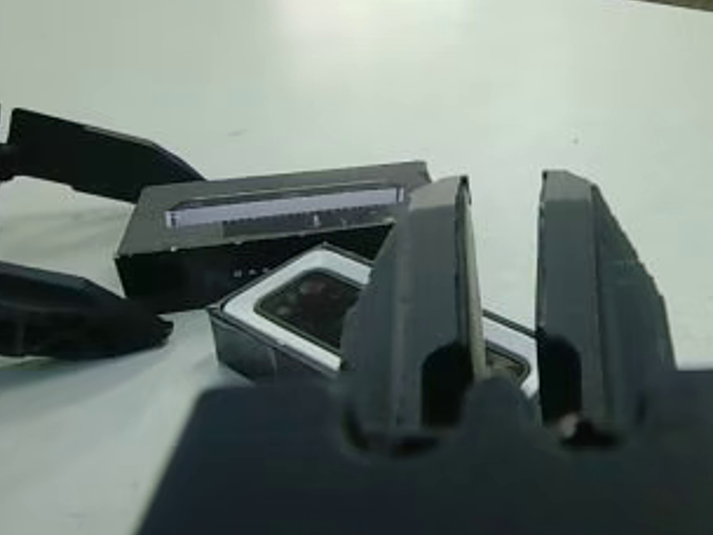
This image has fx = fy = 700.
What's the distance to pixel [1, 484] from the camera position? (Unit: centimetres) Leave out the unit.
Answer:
20.9
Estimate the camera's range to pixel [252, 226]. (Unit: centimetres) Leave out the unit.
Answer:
26.6
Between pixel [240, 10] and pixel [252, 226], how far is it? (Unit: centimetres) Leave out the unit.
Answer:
49.5
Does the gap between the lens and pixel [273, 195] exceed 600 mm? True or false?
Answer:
false
